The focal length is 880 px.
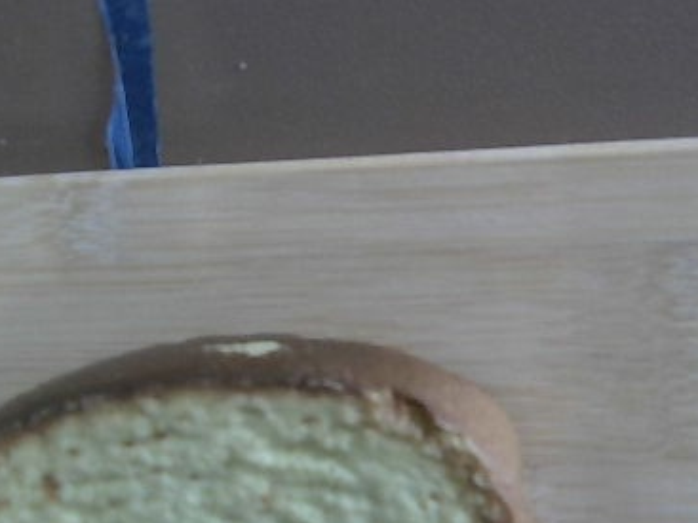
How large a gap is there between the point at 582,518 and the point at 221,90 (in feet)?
0.349

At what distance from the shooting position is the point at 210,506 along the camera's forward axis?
14.2 centimetres

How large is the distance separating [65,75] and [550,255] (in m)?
0.104

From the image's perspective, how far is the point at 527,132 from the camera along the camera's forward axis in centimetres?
16.5

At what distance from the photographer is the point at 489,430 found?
0.144m

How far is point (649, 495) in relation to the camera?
5.93 inches

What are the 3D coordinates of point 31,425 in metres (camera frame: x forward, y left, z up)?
(0.150, 0.051, -0.027)

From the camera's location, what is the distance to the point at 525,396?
6.04 inches

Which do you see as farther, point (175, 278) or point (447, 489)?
point (175, 278)

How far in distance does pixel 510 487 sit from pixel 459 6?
3.49 inches

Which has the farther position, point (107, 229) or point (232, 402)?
point (107, 229)

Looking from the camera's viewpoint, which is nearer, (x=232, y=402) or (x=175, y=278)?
(x=232, y=402)

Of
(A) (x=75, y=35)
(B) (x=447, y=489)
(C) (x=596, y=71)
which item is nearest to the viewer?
(B) (x=447, y=489)

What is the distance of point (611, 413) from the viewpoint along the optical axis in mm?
150

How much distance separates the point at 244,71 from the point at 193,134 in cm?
1.6

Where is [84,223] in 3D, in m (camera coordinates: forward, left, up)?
(0.168, 0.048, 0.007)

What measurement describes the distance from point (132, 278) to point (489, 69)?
0.253 feet

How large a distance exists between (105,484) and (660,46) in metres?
0.123

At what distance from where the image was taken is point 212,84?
178 mm

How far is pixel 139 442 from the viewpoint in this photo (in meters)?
0.145

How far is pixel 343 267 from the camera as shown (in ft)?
0.519

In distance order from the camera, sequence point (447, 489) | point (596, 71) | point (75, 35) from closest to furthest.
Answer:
point (447, 489) < point (596, 71) < point (75, 35)

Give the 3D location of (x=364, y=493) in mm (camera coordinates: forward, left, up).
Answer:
(136, -2, -36)
